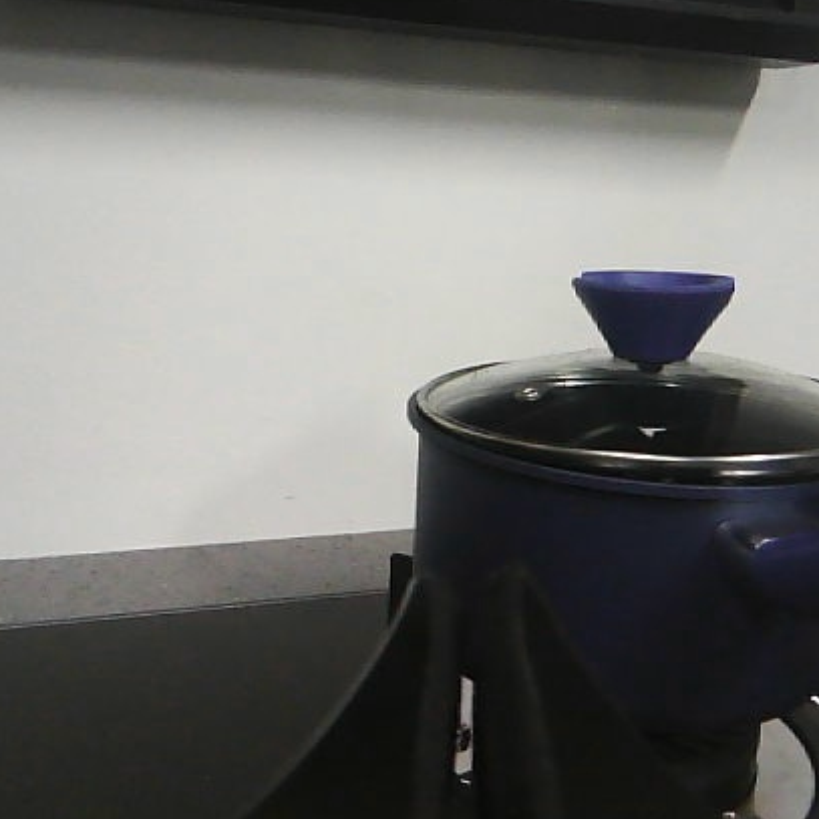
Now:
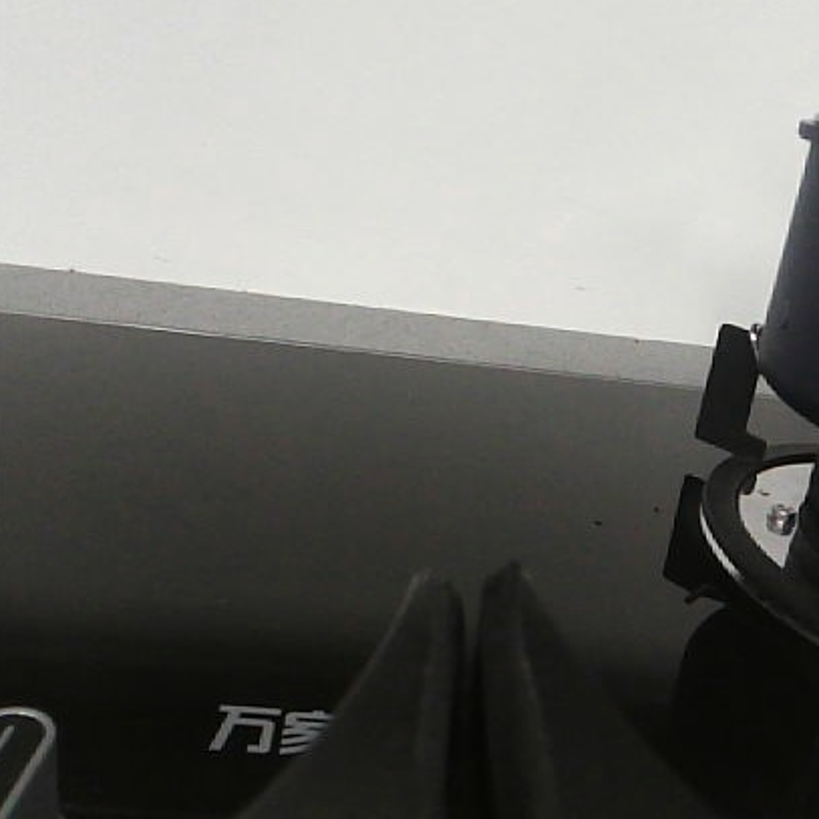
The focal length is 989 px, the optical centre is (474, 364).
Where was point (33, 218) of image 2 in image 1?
out of view
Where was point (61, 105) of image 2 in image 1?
out of view
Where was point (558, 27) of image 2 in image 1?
[227, 270]
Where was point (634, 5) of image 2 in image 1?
[295, 243]
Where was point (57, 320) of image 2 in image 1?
out of view
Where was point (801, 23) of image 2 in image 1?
[446, 241]
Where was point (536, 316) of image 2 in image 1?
[250, 532]
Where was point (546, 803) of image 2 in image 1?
on the gripper
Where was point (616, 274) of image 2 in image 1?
[321, 479]
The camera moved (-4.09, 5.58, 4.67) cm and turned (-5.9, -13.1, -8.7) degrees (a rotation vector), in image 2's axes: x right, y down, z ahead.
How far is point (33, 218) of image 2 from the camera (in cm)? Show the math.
In image 1: out of view, so can't triangulate
Depth by eye ~ 54.0 cm
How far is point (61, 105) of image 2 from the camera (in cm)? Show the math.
In image 1: out of view, so can't triangulate
Depth by eye ~ 52.0 cm
